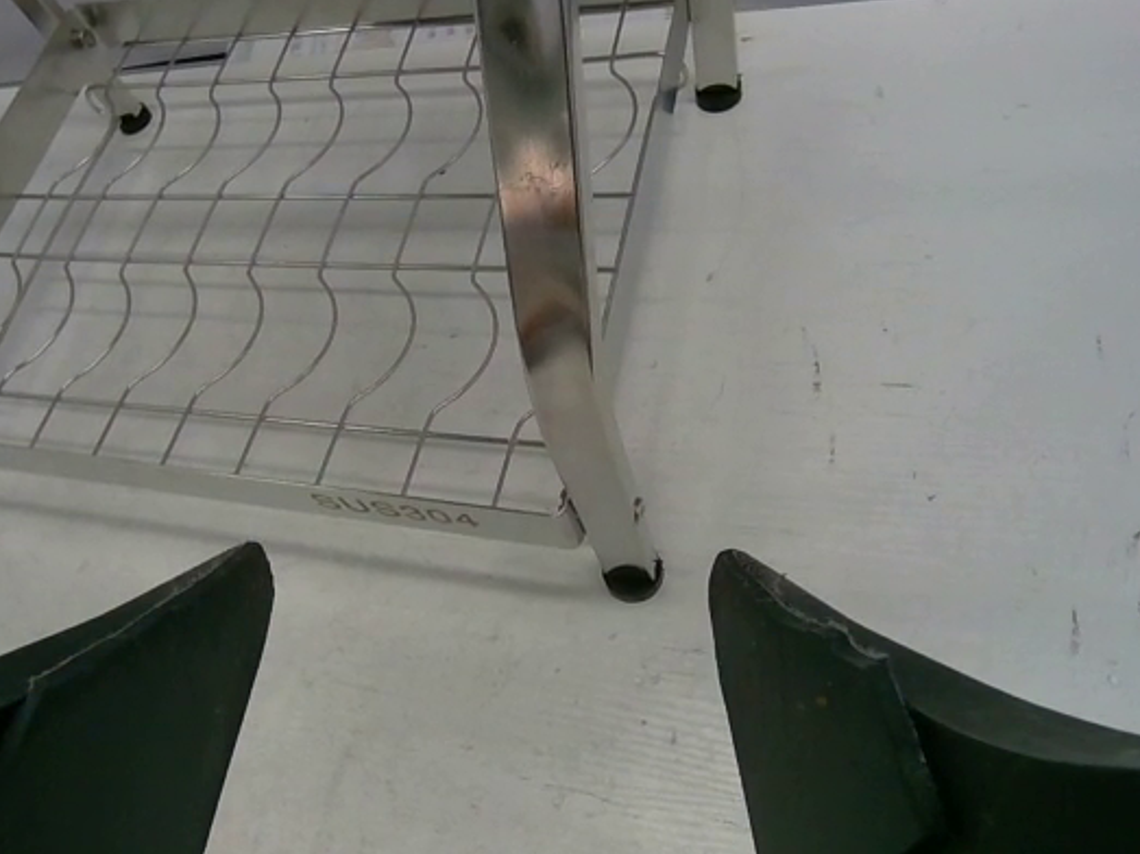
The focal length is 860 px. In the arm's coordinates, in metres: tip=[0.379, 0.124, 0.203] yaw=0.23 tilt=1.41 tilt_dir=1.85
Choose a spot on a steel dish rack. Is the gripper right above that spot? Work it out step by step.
Steel dish rack: pixel (269, 234)
Spot straight below the gripper: (642, 766)
Gap right in the picture ≈ -0.191 m
Gap up in the picture ≈ 0.292 m
Picture right, in the arm's axes = (cos(yaw), sin(yaw)) = (cos(0.23), sin(0.23)) = (0.974, 0.228)
Picture up, in the arm's axes = (-sin(yaw), cos(yaw)) = (-0.228, 0.974)
Move = gap right × picture right + gap up × picture up = -0.191 × (0.974, 0.228) + 0.292 × (-0.228, 0.974) = (-0.253, 0.241) m
Target = tip + move = (0.379, 0.124) + (-0.253, 0.241) = (0.126, 0.365) m
Distance to move = √((-0.253)² + 0.241²) = 0.349 m
Lined up (within 0.02 m)? 0.349 ≥ 0.02, so no
